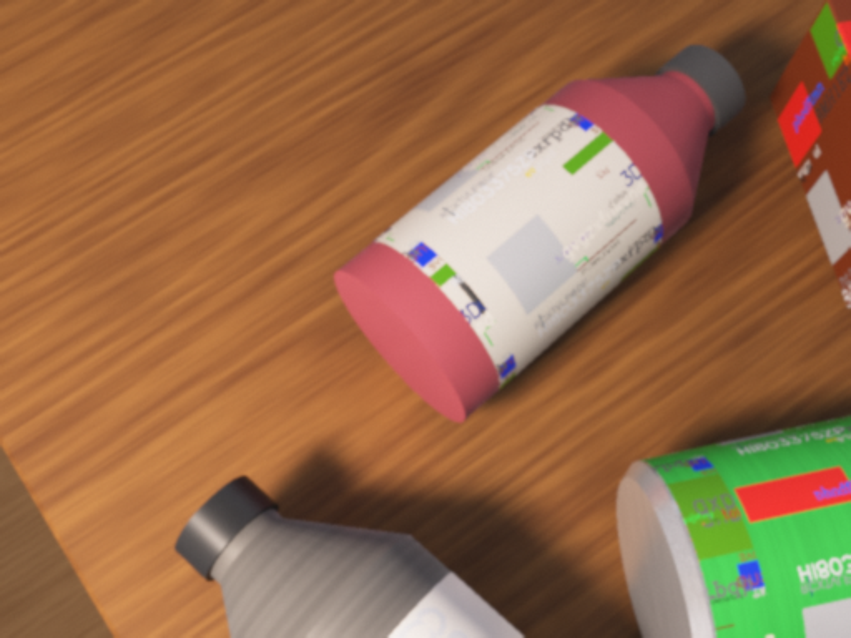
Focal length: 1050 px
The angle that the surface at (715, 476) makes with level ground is 41 deg.
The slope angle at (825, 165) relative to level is 90 deg.
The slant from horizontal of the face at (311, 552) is 42 deg.
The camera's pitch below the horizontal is 70 deg.
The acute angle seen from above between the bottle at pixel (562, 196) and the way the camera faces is 47 deg.
